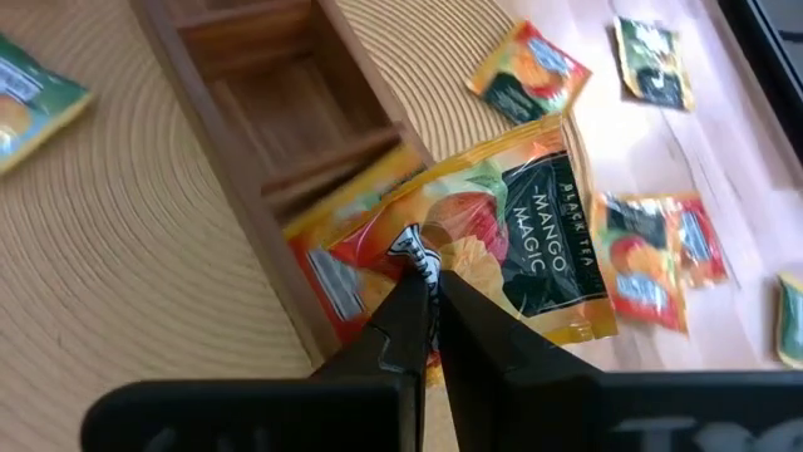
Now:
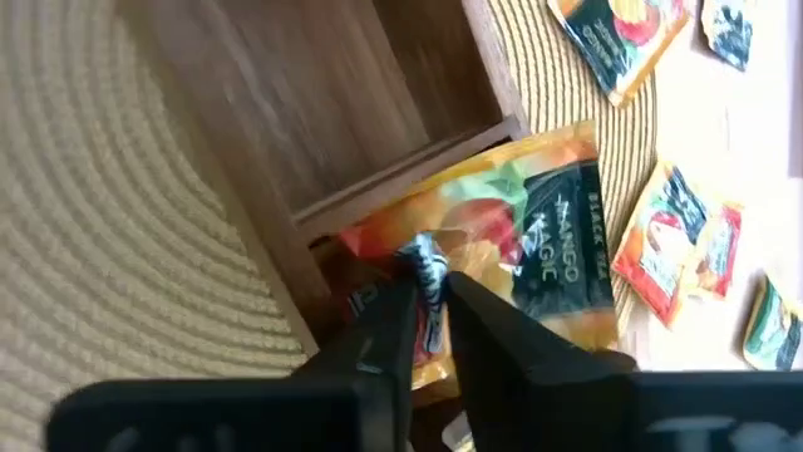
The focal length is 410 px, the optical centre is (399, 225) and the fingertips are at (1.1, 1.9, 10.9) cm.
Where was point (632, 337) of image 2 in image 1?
[630, 340]
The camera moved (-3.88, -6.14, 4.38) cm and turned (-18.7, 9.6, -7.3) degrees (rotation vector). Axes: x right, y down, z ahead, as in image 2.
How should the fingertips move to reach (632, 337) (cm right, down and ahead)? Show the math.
In image 1: (630, 340)
Lens distortion: small
Without the rotation = (630, 340) rotated by (18.7, -9.6, 7.3) degrees = (533, 221)
Parallax in y = 221 - 337 = -116 px
Pixels from centre = 221 - 225 = -4 px
Depth = (focal length * move down - pixels from centre * move ahead) / parallax = (410 * (-6.14) - (-4) * 4.38) / (-116) = (-2517.4 - (-17.52)) / (-116) = -2499.88 / (-116) = 21.6 cm
Right of the camera = (x - centre x) * depth / focal length = (632 - 399) * 21.6 / 410 = 12.3 cm
Down from the camera = (y - centre y) * depth / focal length = (337 - 225) * 21.6 / 410 = 5.9 cm
From the fingertips = (right, down, depth) - fingertips = (12.3, 5.9, 21.6) - (1.1, 1.9, 10.9) = (11.2, 4.0, 10.7) cm
Between the fingers? no
